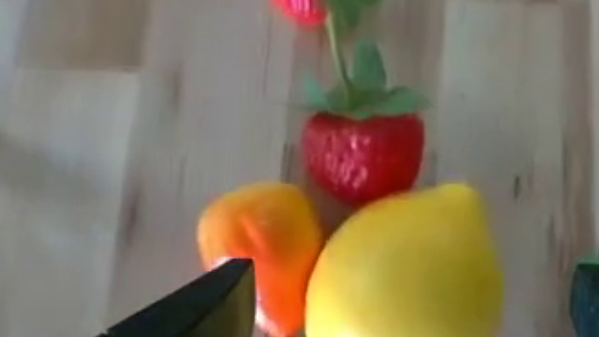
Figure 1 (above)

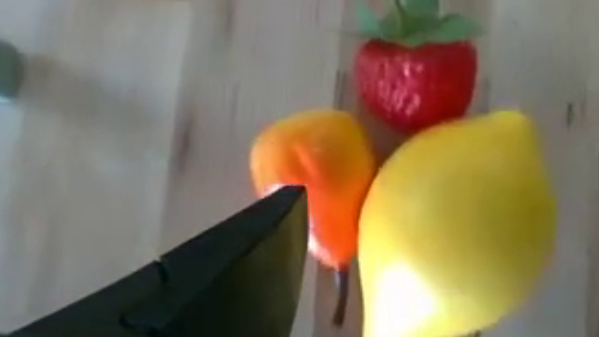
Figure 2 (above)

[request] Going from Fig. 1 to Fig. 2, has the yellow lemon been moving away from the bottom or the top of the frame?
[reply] The bottom
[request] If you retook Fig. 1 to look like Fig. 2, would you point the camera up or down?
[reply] Down
